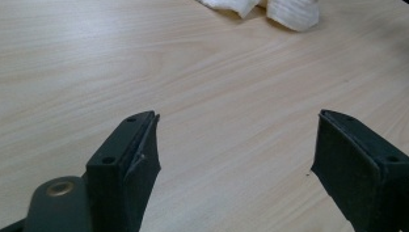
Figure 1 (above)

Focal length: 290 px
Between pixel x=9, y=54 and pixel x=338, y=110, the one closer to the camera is pixel x=9, y=54.
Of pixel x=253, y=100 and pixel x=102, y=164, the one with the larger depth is pixel x=253, y=100.
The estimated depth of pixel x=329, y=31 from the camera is 373 millimeters.
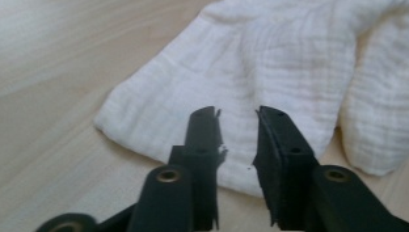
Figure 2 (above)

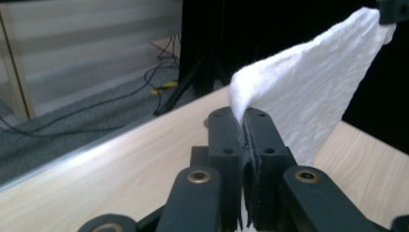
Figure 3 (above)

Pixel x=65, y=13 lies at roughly 1344 millimeters from the camera.
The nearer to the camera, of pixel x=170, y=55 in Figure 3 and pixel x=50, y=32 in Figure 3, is pixel x=50, y=32 in Figure 3.
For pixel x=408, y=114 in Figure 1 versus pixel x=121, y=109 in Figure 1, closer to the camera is pixel x=121, y=109 in Figure 1.
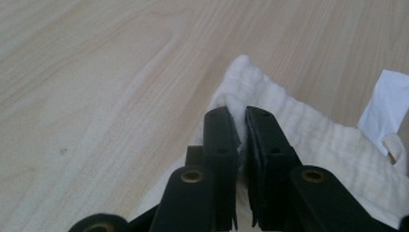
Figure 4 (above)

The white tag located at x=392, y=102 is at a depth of 221 millimeters.
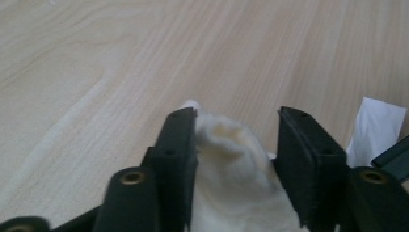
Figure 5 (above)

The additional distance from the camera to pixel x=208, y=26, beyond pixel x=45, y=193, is 74 millimeters.
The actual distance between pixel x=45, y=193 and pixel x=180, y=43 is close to 108 millimeters.
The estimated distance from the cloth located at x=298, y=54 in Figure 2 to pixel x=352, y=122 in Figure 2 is 57 millimeters.
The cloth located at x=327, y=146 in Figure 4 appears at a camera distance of 176 millimeters.
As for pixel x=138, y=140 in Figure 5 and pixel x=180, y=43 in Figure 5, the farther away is pixel x=180, y=43 in Figure 5.
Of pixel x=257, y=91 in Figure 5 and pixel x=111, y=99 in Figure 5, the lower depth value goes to pixel x=111, y=99 in Figure 5.
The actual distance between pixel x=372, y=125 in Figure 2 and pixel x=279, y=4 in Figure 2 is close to 137 millimeters.
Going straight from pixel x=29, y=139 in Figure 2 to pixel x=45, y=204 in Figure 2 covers 36 millimeters.
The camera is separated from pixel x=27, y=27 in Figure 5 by 146 millimeters.
